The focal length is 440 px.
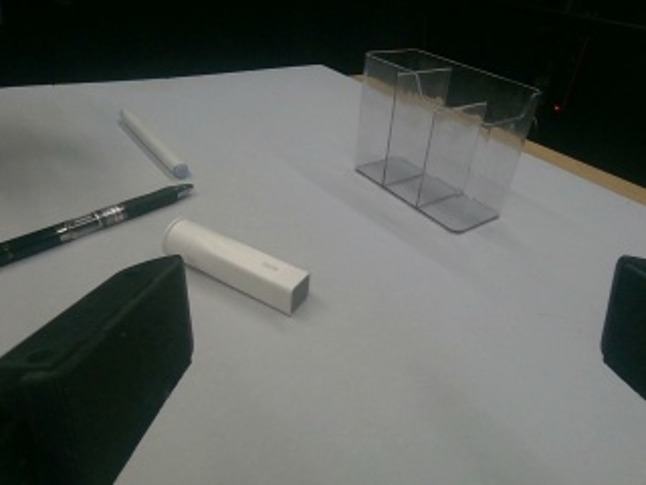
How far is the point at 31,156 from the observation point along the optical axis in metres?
0.373

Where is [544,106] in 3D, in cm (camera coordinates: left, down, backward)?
(-95.1, -58.7, -182.6)

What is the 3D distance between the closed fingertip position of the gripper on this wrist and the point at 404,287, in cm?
16.1

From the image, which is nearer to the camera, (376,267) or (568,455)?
(568,455)

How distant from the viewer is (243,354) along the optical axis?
21.7cm

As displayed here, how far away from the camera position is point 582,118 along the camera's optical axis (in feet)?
5.847

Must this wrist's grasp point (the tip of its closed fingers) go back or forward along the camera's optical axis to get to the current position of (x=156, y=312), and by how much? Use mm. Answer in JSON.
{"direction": "back", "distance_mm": 35}

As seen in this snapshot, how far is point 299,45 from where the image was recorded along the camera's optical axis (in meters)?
1.203

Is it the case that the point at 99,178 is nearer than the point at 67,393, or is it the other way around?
the point at 67,393

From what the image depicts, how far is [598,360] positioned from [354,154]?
0.914 ft

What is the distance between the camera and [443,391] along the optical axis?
20.6 cm

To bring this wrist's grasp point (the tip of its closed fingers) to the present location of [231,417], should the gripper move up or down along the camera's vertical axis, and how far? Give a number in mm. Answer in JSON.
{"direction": "down", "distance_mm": 66}

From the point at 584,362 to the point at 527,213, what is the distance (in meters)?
0.161

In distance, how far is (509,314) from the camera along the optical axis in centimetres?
25.3

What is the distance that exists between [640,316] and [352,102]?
528 mm

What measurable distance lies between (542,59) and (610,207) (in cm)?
169.8

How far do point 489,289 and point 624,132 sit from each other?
174.6cm

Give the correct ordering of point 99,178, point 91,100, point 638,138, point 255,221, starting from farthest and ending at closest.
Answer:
point 638,138
point 91,100
point 99,178
point 255,221

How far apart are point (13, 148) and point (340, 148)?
0.284m

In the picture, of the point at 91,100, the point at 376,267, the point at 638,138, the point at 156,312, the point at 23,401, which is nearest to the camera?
the point at 23,401

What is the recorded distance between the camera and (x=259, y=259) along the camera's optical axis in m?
0.245

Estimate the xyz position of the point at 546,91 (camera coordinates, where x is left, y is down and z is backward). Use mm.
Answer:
(-949, -640, -1803)

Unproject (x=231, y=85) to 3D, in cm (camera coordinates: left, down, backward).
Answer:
(12.0, -20.6, -58.4)

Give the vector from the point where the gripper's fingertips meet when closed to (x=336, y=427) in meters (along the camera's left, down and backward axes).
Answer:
(0.010, 0.071, -0.076)

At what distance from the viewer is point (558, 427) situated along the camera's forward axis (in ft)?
0.629

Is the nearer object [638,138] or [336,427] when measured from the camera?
[336,427]

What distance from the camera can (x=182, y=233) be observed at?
0.257 metres
